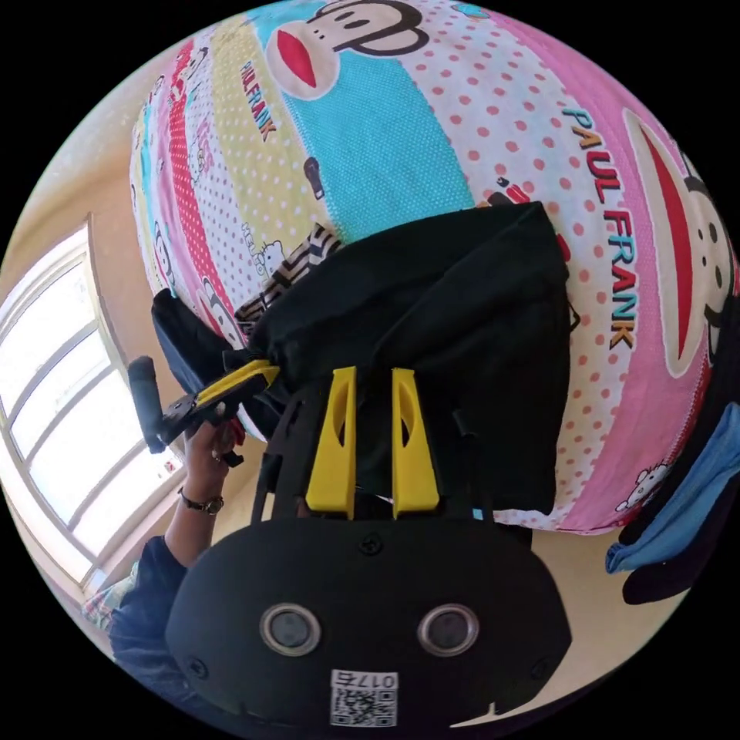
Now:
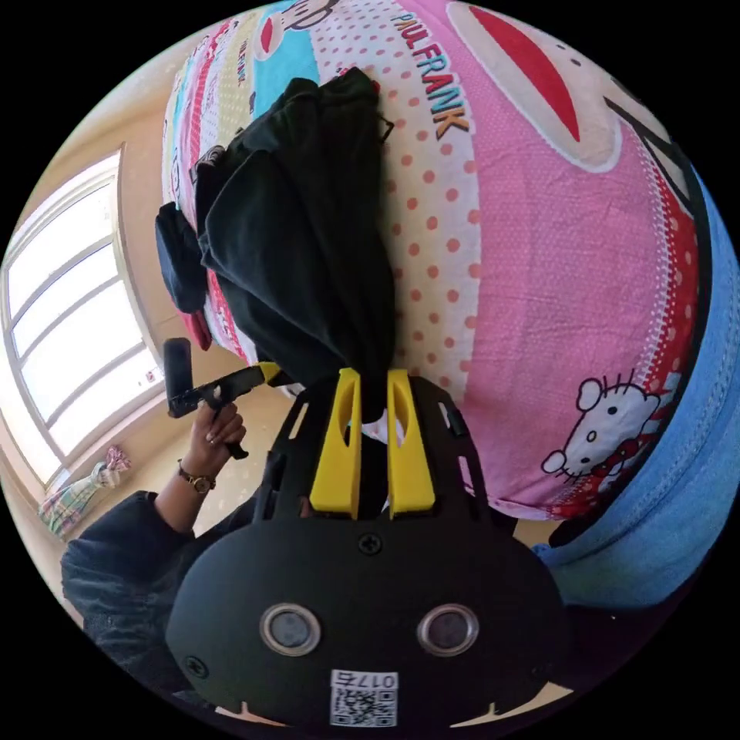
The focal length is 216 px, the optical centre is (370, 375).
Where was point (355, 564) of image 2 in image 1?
on the gripper
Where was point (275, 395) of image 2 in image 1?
hidden
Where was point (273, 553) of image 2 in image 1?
on the gripper
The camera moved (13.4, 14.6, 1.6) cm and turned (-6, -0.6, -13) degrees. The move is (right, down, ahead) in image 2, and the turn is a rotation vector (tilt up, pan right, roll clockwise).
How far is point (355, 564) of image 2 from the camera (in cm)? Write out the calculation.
Match in image 1: it moves with the camera, so can't triangulate
Depth ≈ 4.0 cm
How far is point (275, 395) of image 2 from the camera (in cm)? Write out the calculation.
Match in image 1: hidden, so can't triangulate
Depth ≈ 164.5 cm
